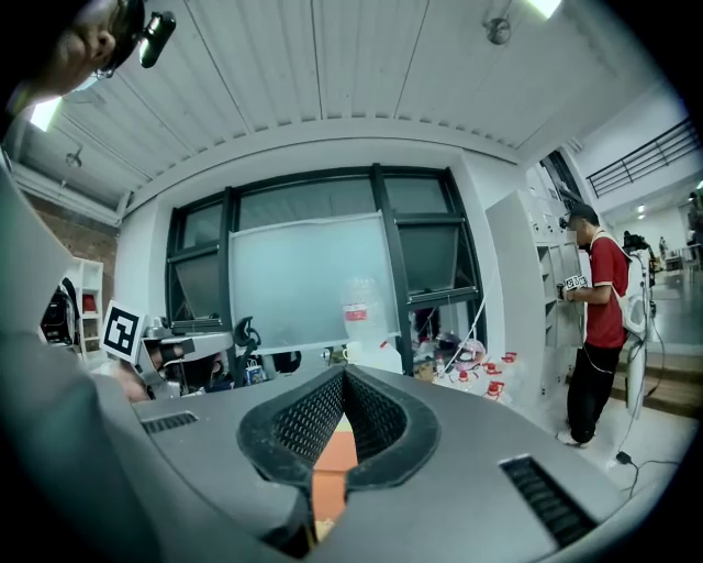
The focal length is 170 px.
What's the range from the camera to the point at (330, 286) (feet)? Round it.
5

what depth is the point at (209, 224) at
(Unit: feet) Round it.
5

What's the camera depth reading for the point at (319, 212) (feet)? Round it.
5

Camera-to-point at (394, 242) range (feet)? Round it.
5

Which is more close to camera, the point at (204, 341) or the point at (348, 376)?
point at (348, 376)

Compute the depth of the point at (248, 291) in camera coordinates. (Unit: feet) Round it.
5

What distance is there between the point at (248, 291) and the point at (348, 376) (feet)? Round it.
5

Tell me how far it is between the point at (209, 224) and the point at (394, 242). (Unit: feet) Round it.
7

